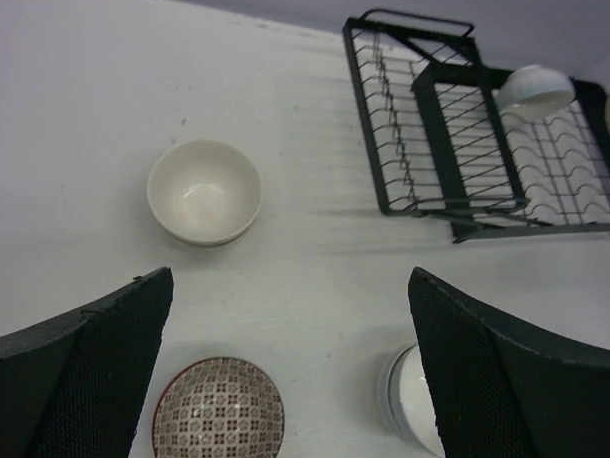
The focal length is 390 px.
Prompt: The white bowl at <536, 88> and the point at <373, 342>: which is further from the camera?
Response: The white bowl at <536, 88>.

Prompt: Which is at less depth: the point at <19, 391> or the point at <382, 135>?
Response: The point at <19, 391>.

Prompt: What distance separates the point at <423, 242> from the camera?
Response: 576 millimetres.

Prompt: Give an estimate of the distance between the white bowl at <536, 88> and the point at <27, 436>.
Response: 737 millimetres.

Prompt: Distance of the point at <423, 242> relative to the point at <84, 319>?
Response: 532 millimetres.

